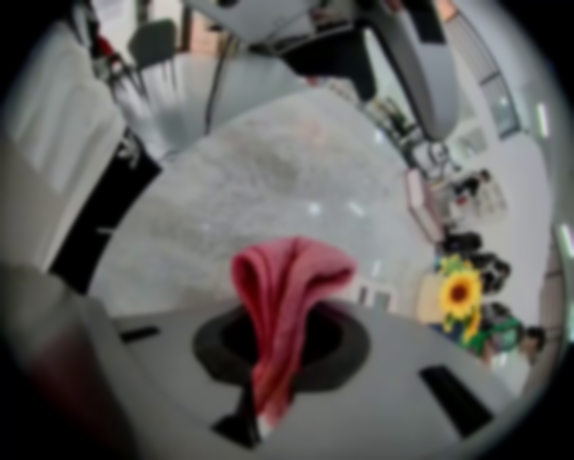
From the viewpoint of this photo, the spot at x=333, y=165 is 20.4 cm away.
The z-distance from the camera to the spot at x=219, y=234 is 12.1 cm.
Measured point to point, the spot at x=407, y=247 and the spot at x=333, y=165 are 25.2 cm apart.
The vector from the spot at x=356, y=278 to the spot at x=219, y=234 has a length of 15.4 cm.
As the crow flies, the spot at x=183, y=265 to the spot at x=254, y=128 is 19.1 cm.
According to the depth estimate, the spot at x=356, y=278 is 13.8 cm from the camera.
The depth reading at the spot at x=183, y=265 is 10.2 cm.
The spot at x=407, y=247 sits 24.5 cm from the camera.
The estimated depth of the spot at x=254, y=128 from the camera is 16.6 cm.
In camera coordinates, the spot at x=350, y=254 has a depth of 17.4 cm.
